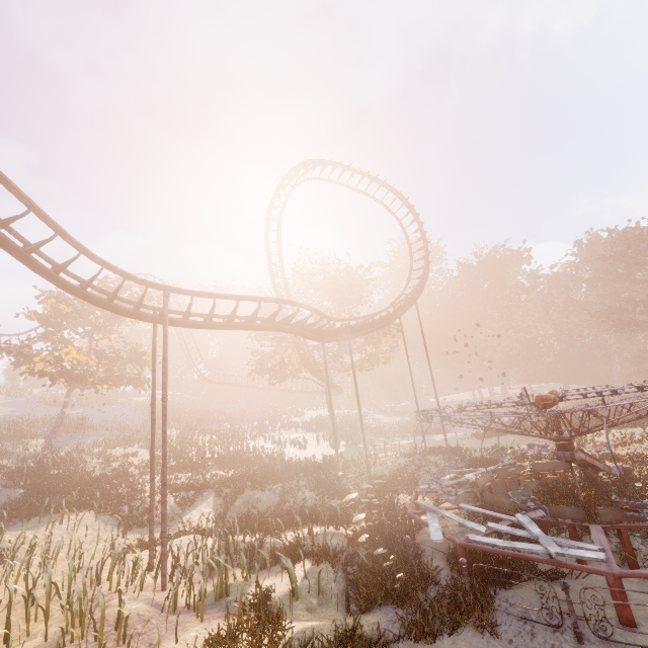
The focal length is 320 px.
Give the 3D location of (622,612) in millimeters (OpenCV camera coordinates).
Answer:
(5669, 5477, 6160)

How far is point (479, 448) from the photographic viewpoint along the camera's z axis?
25.0 m

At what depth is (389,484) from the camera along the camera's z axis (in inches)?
773

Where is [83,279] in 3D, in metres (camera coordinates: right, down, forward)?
(-8.91, -1.63, 12.00)

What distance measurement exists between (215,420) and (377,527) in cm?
3670

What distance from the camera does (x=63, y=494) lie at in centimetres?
1848

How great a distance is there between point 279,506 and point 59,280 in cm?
1479

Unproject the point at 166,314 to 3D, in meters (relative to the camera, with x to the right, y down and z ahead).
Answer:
(-5.68, -0.35, 11.68)

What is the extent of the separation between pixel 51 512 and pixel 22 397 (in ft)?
161

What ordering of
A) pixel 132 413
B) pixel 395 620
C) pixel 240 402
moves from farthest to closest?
pixel 240 402, pixel 132 413, pixel 395 620

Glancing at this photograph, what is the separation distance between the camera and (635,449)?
18984mm

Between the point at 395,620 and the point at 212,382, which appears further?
the point at 212,382

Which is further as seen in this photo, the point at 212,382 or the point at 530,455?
the point at 212,382

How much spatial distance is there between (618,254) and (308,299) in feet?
172

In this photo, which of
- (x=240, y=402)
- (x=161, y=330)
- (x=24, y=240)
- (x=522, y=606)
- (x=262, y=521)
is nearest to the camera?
(x=522, y=606)

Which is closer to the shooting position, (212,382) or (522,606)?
(522,606)

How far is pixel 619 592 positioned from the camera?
6.22 metres

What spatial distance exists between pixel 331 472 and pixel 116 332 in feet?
85.5

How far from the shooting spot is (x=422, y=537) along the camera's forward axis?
37.4ft

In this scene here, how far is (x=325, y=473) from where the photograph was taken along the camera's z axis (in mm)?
19906

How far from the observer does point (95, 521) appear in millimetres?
16156

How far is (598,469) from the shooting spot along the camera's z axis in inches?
514

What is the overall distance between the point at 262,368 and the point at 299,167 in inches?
729
